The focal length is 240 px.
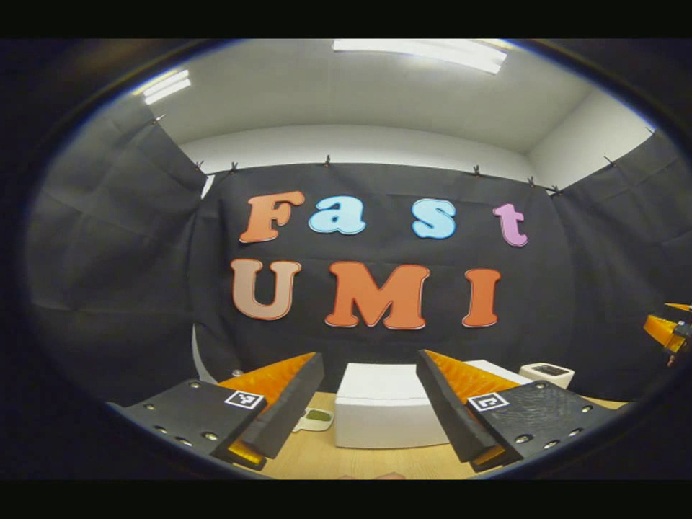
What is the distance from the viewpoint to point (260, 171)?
3.860ft

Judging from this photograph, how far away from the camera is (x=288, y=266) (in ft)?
2.918

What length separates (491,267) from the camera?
33.47 inches

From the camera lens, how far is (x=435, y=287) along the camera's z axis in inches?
33.03

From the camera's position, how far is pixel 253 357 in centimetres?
83.7

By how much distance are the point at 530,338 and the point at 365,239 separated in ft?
3.060

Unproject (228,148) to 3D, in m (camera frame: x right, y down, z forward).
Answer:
(-1.189, -1.251, 1.825)

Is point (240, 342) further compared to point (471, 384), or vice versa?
point (240, 342)

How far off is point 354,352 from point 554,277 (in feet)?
3.488

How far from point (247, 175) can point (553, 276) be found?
5.803 feet

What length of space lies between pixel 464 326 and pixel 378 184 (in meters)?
0.829

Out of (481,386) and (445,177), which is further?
(445,177)

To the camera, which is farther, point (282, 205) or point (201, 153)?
point (201, 153)

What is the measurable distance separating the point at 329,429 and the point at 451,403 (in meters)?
0.650

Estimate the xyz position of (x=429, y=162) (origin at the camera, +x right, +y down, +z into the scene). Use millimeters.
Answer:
(704, -958, 1736)

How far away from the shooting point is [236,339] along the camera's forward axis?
863mm

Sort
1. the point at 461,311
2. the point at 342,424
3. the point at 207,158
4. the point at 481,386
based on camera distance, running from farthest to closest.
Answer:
the point at 207,158 → the point at 461,311 → the point at 342,424 → the point at 481,386

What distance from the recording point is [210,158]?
1.806 m

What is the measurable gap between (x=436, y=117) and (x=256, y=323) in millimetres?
2335

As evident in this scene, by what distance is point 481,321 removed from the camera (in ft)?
2.588

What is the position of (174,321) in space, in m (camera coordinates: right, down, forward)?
(-0.734, 0.287, 0.743)

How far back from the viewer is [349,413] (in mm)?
351

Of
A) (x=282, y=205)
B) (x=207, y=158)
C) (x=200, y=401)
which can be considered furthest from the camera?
(x=207, y=158)
